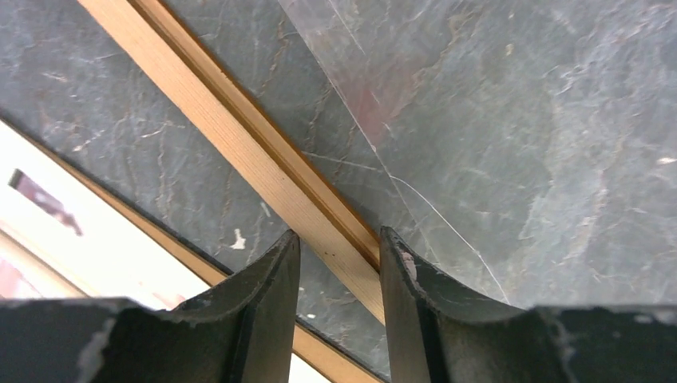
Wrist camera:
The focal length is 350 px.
What is the depth value of the spot at pixel (234, 144)? Use a full sentence.
The camera sees the spot at pixel (234, 144) at a depth of 5.8 in.
From this vantage point, how far off is the spot at pixel (572, 338)? Use a full sentence.
Looking through the camera, the spot at pixel (572, 338) is about 1.2 in away.
Hey, which is nearer the camera, the spot at pixel (233, 21) or the spot at pixel (218, 209)? Use a full sentence.
Between the spot at pixel (233, 21) and the spot at pixel (218, 209), the one more in the foreground is the spot at pixel (233, 21).
Depth to the spot at pixel (373, 32), please. Use a full sentence.
In camera coordinates, the spot at pixel (373, 32) has a depth of 5.3 in.
Judging from the image, how far is the spot at pixel (632, 278) from the spot at pixel (552, 208)? Use a full sentence.
A straight line from the spot at pixel (632, 278) to the spot at pixel (552, 208) would be 1.8 in long.
